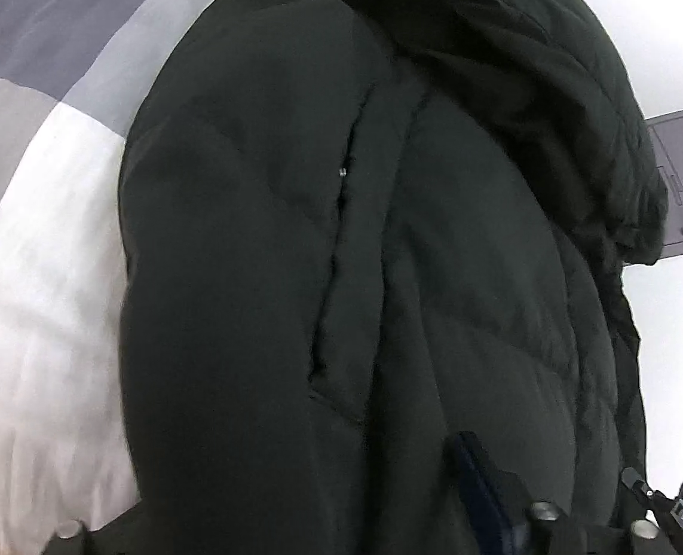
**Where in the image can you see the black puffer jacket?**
(363, 282)

